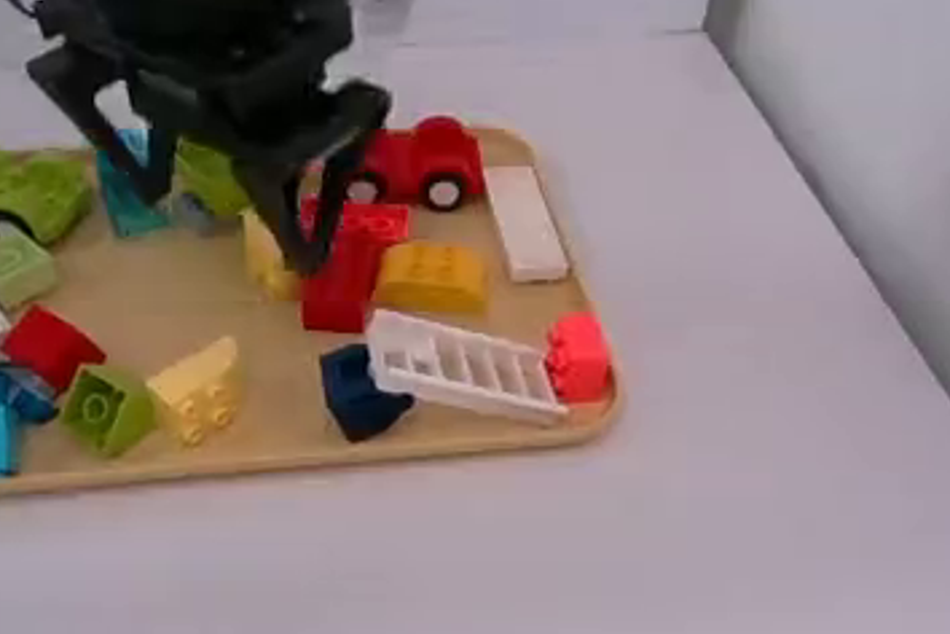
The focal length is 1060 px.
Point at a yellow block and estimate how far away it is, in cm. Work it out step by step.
Pixel: (425, 278)
Edges: (378, 273), (485, 281)
Apparent span = √((485 - 378)² + (281 - 273)²) = 107 px
Actual span ≈ 5.7 cm
Depth = focal length × actual span / apparent span = 1060 × 5.7 / 107 = 56.5 cm
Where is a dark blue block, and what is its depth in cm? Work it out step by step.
Pixel: (360, 406)
Edges: (324, 355), (388, 427)
Apparent span = √((388 - 324)² + (427 - 355)²) = 96 px
Actual span ≈ 4.5 cm
Depth = focal length × actual span / apparent span = 1060 × 4.5 / 96 = 49.7 cm
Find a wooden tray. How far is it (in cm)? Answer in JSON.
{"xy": [156, 294], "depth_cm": 57.2}
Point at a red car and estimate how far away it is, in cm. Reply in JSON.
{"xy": [425, 165], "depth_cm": 62.2}
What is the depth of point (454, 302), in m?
0.56
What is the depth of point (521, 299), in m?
0.58
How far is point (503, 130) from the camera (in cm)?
67.8
